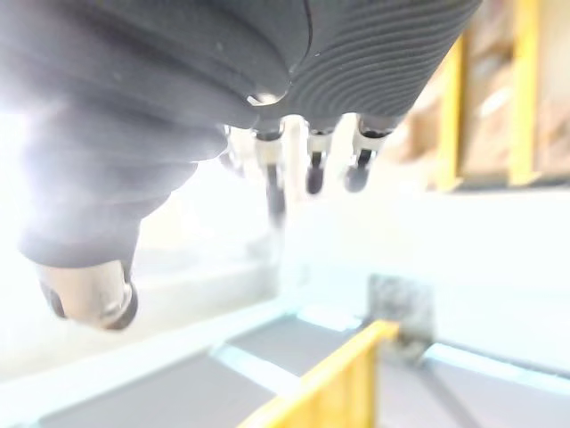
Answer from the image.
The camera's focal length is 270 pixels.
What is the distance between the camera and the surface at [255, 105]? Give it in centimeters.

10.8 cm

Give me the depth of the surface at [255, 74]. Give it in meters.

0.075 m

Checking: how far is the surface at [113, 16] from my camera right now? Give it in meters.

0.054 m

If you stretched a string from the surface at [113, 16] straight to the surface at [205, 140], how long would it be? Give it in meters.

0.034 m

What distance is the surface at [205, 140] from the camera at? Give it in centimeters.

8.2 cm

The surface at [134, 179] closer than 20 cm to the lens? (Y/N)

Y

